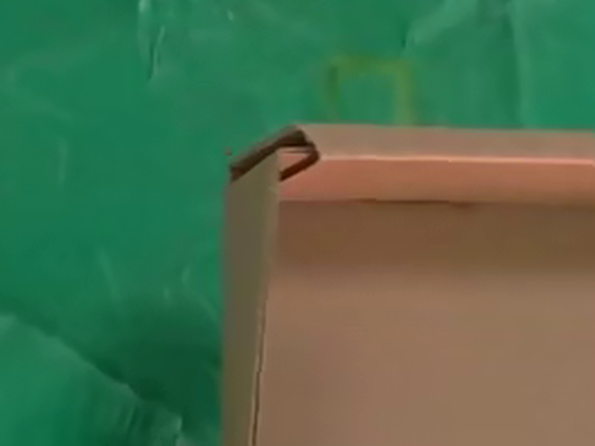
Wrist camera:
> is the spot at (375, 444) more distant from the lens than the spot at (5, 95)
no
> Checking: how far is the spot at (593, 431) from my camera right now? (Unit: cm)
Somewhere near 20.7cm.
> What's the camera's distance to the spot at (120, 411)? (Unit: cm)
That's 27.6cm.
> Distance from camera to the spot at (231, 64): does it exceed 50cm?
no
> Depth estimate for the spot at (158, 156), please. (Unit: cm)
30.1cm or so.
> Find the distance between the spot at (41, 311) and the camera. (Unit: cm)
Around 26.9cm.
